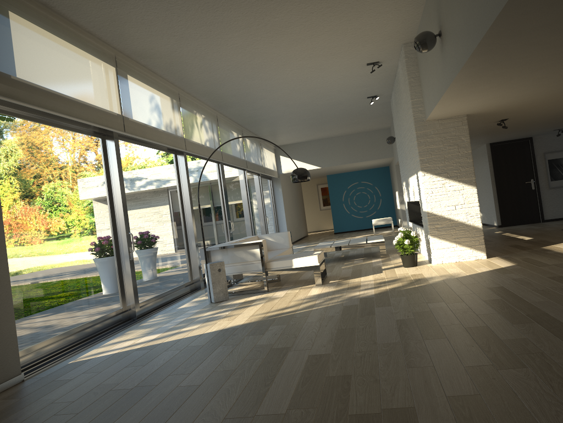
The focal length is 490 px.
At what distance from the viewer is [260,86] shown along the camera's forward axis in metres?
7.91

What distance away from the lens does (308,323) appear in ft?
13.6

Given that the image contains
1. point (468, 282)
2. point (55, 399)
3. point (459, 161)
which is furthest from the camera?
point (459, 161)

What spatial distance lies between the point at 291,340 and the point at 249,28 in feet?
11.5

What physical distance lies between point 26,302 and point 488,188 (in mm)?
10380

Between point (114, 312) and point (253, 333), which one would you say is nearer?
point (253, 333)

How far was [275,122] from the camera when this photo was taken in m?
11.1

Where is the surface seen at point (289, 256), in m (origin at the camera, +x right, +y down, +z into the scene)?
(0.11, 0.70, 6.65)

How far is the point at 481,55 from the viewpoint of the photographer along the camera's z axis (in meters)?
3.78

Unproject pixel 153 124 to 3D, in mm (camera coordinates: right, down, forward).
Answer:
(-1654, -1039, 6307)

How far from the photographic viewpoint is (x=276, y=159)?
14864 millimetres

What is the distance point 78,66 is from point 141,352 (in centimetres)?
280

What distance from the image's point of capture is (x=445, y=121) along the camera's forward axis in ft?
21.7

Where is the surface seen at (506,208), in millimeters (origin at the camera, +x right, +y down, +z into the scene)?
(5169, 75, 11192)

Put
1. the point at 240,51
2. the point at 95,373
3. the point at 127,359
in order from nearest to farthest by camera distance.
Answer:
the point at 95,373, the point at 127,359, the point at 240,51

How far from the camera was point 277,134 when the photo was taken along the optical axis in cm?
1276

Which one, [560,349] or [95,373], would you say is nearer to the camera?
[560,349]

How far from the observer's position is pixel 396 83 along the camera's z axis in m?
8.39

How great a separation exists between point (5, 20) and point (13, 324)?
2321 mm

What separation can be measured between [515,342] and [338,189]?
49.7 feet

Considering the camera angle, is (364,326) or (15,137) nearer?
(364,326)

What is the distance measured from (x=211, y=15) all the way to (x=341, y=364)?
3.71 meters

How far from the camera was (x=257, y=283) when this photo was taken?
7074mm
